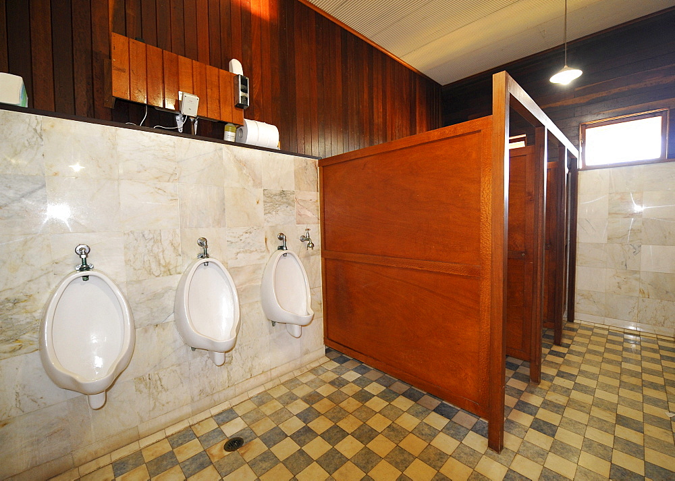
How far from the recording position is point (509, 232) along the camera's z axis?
7.84 ft

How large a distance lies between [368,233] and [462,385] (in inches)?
43.8

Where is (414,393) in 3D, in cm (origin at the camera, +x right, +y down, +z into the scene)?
(53, 105, 202)

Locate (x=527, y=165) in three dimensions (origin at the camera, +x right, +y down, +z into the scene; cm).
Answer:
(143, -56, 222)

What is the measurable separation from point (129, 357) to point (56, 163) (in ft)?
3.19

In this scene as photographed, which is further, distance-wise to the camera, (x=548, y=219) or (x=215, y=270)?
(x=548, y=219)

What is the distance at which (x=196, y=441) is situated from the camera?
1.62 metres

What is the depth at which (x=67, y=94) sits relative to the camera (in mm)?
1556

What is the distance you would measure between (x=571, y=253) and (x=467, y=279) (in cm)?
235

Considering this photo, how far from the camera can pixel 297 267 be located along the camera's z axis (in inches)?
90.4

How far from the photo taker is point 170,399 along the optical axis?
1.73 m

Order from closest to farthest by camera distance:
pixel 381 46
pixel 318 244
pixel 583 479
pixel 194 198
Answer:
pixel 583 479 → pixel 194 198 → pixel 318 244 → pixel 381 46

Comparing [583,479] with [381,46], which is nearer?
[583,479]

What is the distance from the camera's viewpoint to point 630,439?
1.55m

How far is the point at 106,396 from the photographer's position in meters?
1.52

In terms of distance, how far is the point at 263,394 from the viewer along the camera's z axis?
2.05 m

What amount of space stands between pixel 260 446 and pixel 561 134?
2.98m

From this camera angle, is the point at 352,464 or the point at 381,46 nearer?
the point at 352,464

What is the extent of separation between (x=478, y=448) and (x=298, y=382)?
122cm

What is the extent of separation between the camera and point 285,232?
229 cm

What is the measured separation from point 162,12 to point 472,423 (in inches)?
124

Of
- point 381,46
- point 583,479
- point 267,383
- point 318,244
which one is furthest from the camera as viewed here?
point 381,46

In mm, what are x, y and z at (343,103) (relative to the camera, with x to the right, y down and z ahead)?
(66, -1424, 3049)
